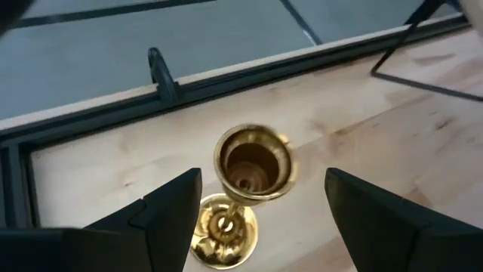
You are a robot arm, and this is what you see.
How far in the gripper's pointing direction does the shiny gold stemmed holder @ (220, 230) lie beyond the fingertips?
approximately 8.2 cm

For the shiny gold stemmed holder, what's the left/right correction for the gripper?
left 3.0 cm

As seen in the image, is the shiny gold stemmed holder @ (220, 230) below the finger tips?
yes

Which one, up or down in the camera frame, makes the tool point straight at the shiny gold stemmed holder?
down

